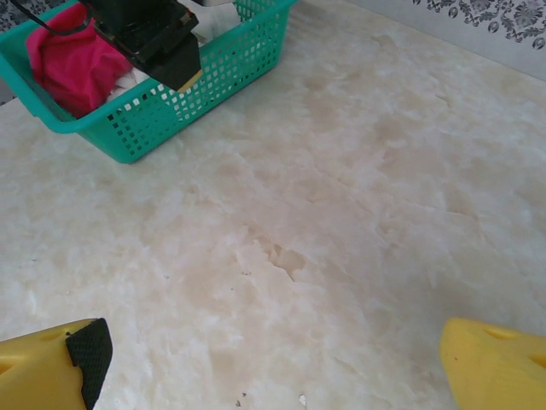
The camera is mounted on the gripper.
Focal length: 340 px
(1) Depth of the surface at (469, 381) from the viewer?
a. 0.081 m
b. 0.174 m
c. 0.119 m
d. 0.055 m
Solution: a
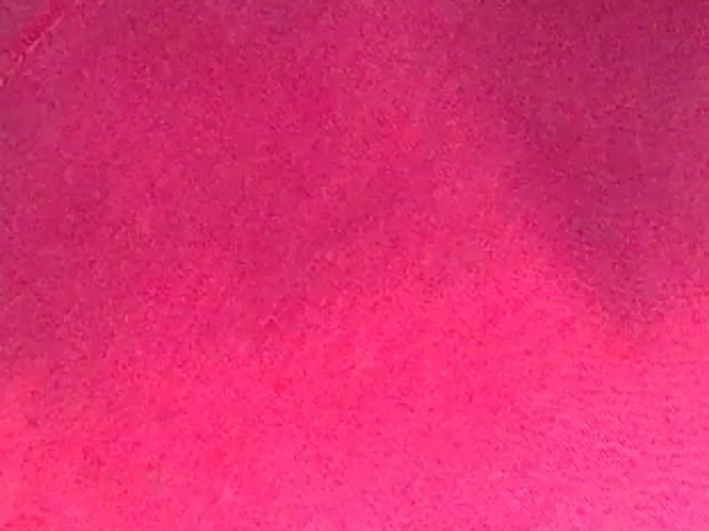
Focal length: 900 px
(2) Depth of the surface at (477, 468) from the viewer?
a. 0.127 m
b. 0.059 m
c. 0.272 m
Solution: a
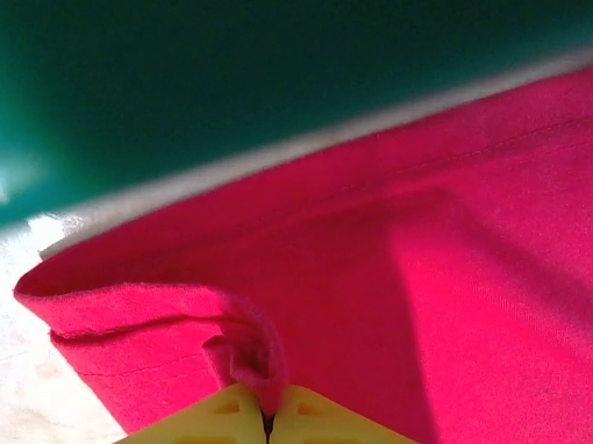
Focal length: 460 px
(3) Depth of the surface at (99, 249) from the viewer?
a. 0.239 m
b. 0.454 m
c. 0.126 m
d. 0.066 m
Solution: c
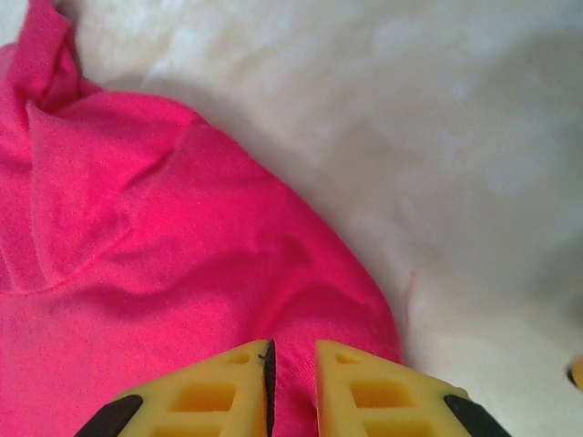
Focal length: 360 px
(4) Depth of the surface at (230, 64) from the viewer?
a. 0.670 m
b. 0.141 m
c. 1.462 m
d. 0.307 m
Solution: b
